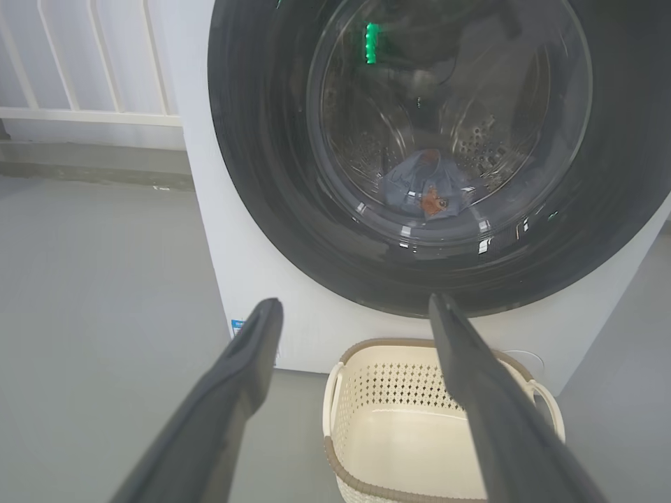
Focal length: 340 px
Along the camera's viewing axis, point x=156, y=356 is 69.6 cm out.
Measured from the camera, point x=368, y=457 is 51.9 cm away.
The depth of point x=558, y=246 is 37.1 cm.
Looking through the camera, point x=493, y=244 is about 40.6 cm away.
The camera is separated from point x=222, y=93 by 36.2 cm.
The distance between the lens and point x=454, y=46 is 37.4 cm.
Taking depth into account, point x=493, y=244 and point x=558, y=246 are 7.2 cm apart.
From point x=368, y=457 to point x=222, y=93 it is 54.2 cm.
